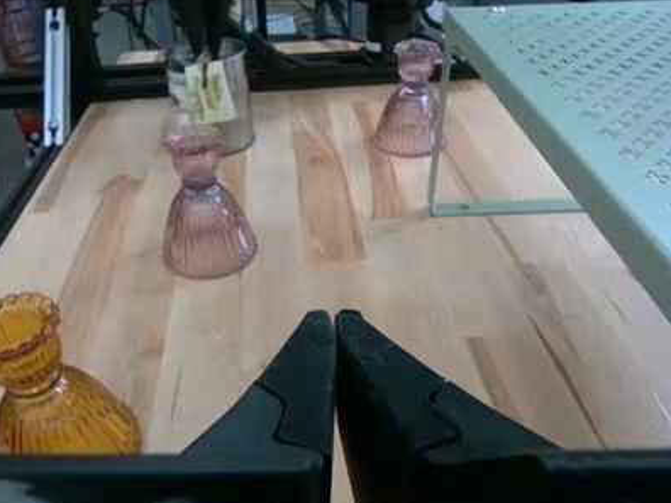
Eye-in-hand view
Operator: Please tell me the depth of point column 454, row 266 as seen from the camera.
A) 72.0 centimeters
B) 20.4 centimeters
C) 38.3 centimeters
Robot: C
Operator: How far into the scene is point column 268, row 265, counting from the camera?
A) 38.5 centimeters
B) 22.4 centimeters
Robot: A
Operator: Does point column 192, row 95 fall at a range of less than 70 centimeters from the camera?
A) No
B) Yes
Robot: B
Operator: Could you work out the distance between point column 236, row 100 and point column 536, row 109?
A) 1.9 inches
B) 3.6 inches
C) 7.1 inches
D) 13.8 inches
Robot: D
